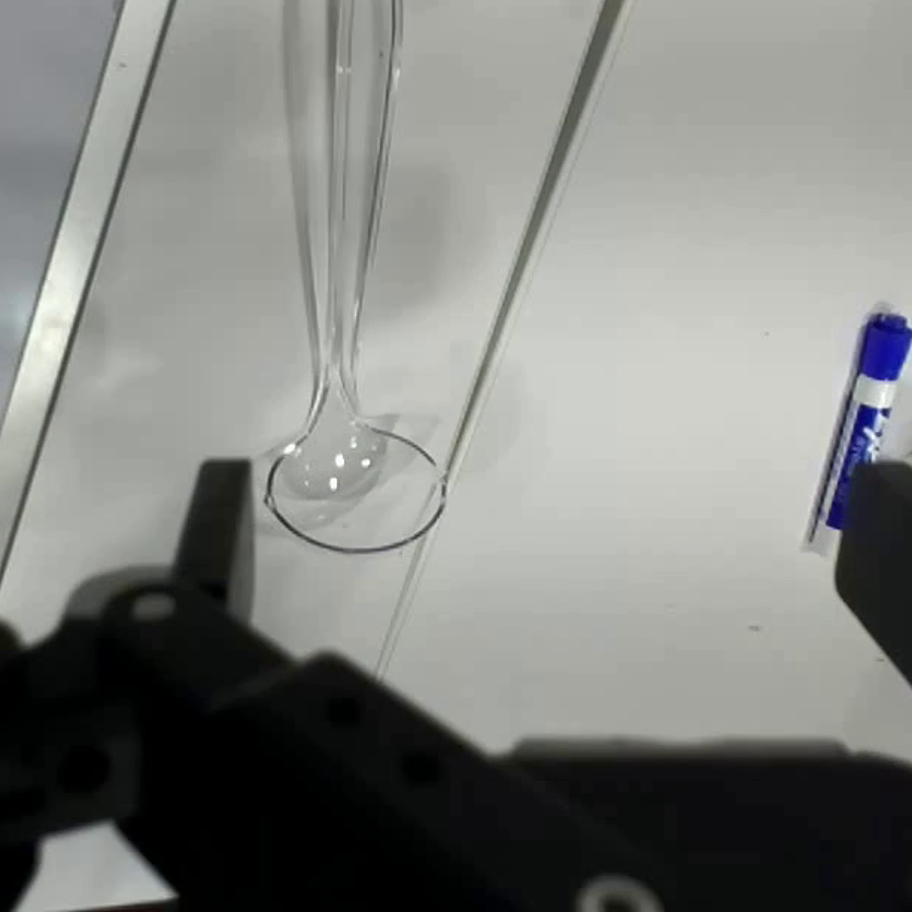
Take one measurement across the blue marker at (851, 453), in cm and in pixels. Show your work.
Actual size ≈ 11.2 cm
Edge pixels: (826, 536), (895, 314)
Apparent size = sqrt((895 - 826)^2 + (536 - 314)^2) = 232 px
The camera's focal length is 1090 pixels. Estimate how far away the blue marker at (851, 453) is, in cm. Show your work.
Depth = focal length * actual size / apparent size = 1090 * 11.2 / 232 = 52.6 cm
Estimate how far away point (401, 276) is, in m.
0.365
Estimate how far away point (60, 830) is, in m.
0.115
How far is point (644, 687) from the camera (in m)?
0.518
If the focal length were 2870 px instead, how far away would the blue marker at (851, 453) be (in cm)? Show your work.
Depth = focal length * actual size / apparent size = 2870 * 11.2 / 232 = 138.6 cm
